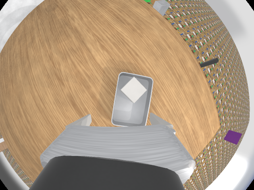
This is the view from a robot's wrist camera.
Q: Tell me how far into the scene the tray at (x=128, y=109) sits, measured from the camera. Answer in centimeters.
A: 24.5
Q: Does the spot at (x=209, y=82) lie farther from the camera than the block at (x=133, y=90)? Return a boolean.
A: true
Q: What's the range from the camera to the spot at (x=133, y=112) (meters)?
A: 0.246
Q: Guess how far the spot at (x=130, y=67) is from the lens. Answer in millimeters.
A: 248
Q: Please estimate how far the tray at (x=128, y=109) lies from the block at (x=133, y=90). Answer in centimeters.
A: 6.4
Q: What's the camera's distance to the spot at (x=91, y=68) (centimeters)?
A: 23.7
